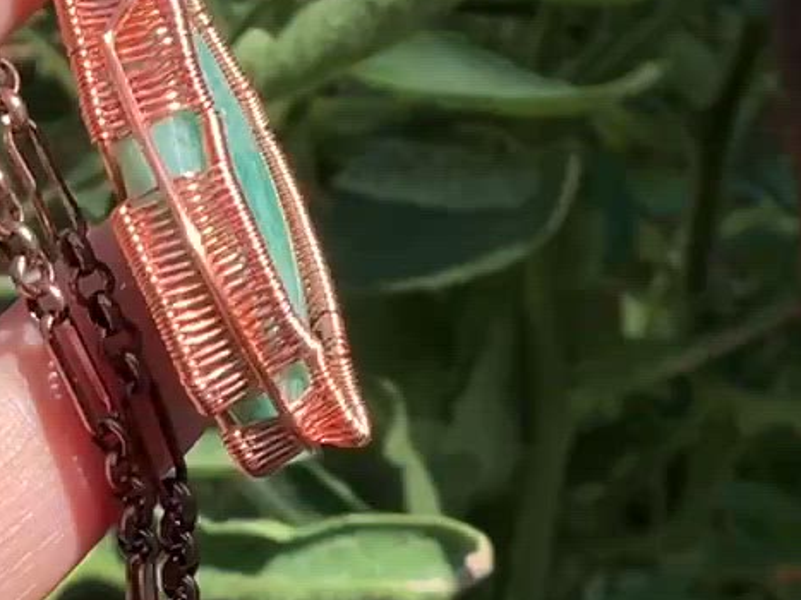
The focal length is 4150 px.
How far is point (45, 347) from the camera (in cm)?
27.9
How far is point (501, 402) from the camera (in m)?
0.32
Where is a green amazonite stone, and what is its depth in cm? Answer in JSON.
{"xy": [249, 184], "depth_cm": 26.3}
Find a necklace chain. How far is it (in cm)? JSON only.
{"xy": [19, 227], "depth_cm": 27.3}
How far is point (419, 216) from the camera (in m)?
0.30
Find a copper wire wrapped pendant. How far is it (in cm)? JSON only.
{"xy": [170, 122], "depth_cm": 26.3}
